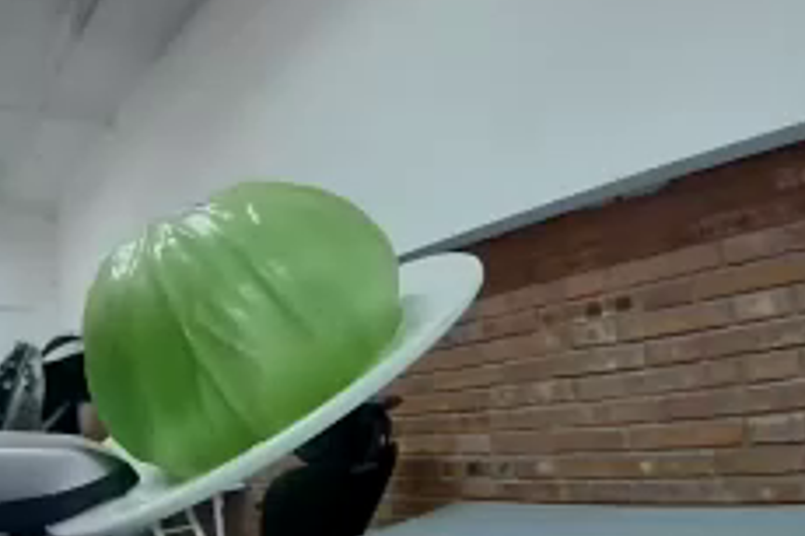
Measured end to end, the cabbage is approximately 0.080 m.
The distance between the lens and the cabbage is 0.107 m.
